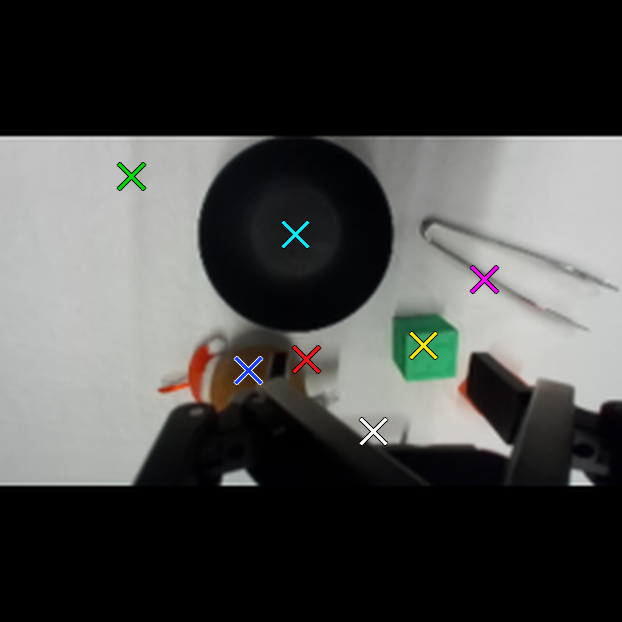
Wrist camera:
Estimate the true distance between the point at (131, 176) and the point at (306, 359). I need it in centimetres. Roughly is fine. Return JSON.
{"value_cm": 27}
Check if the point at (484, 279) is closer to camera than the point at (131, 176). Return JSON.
{"value": false}
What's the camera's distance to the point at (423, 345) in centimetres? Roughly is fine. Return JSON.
{"value_cm": 36}
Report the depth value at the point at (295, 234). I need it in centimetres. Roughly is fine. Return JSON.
{"value_cm": 36}
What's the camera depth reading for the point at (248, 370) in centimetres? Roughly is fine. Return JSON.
{"value_cm": 33}
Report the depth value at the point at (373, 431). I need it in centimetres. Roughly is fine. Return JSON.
{"value_cm": 45}
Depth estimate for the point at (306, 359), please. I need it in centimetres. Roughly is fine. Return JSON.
{"value_cm": 41}
